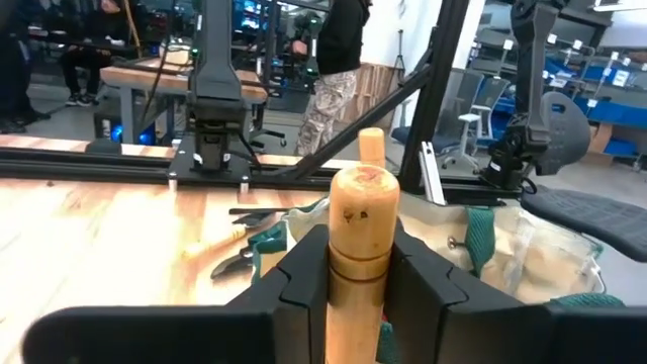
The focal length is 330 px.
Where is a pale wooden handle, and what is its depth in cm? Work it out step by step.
Location: (371, 134)
Opposite edges: (359, 147), (384, 147)
Size in the image = 384 - 359 = 25 px
Actual size ≈ 1.8 cm
Depth = focal length * actual size / size in the image = 330 * 1.8 / 25 = 23.8 cm
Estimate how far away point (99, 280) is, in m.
0.32
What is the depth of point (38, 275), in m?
0.32
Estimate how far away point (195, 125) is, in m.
0.52
